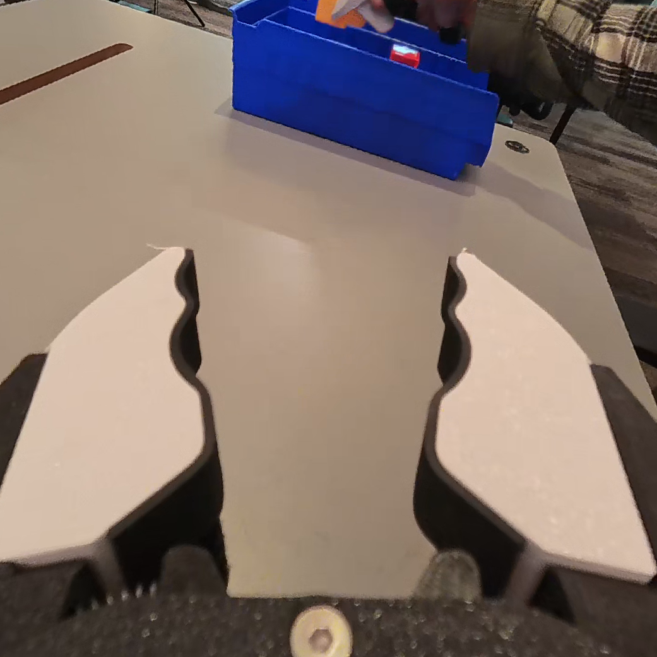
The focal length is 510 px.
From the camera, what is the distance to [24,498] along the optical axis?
0.067 m

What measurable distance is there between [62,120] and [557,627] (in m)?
0.524

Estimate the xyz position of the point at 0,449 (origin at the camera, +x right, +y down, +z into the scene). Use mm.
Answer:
(-46, 17, 73)

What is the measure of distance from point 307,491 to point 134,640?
0.683 feet

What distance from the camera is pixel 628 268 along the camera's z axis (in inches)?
82.36

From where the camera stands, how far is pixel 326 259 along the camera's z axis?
1.294 ft

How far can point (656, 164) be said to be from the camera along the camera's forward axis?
3.210 meters

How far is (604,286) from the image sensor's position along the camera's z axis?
18.27 inches

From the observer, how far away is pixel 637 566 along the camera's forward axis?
0.063 metres

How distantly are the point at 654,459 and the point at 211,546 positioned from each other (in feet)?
0.635

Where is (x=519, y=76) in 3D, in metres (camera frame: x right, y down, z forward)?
(0.198, -0.263, 0.508)

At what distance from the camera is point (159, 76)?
1.880 feet

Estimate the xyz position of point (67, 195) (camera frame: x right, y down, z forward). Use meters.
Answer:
(-0.196, -0.101, 0.374)

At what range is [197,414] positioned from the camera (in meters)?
0.079

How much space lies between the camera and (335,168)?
0.506 meters
